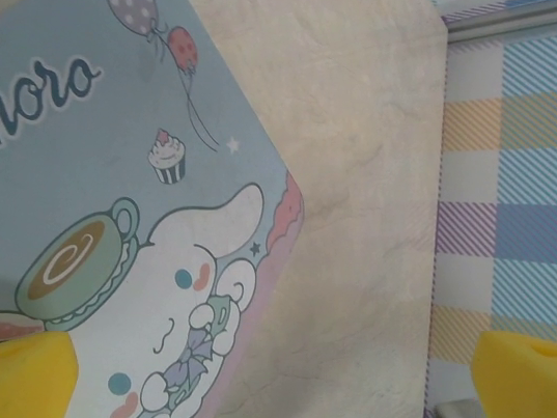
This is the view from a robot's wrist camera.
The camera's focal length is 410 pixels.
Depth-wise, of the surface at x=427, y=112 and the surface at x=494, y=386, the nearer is the surface at x=494, y=386.
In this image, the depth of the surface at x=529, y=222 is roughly 63.1 centimeters.
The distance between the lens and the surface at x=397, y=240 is 50.7 centimeters.
